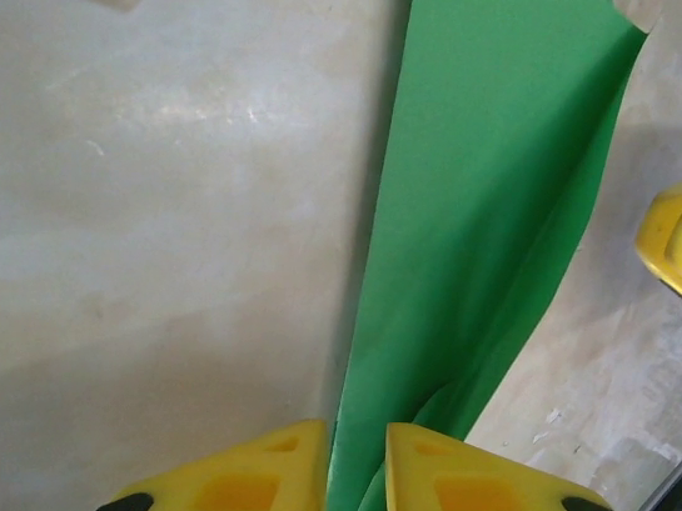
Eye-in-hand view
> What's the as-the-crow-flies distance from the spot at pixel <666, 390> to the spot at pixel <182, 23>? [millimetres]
325 millimetres.
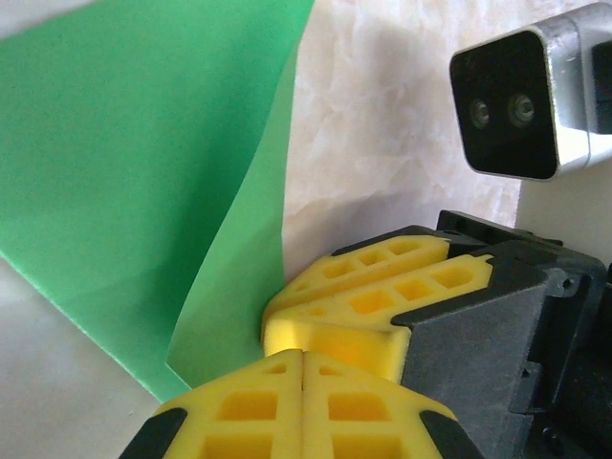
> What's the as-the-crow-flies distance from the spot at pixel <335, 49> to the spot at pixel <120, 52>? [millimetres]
68 millimetres.
